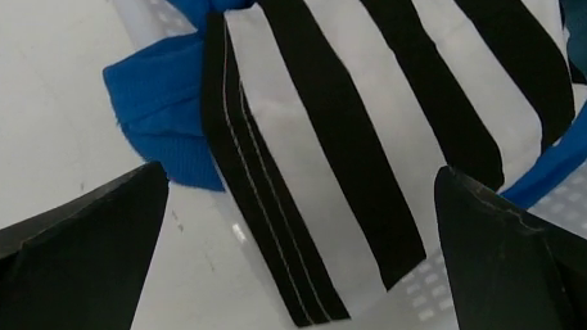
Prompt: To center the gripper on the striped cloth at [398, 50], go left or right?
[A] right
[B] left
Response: A

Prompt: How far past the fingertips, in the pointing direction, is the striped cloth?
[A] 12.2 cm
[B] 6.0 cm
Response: B

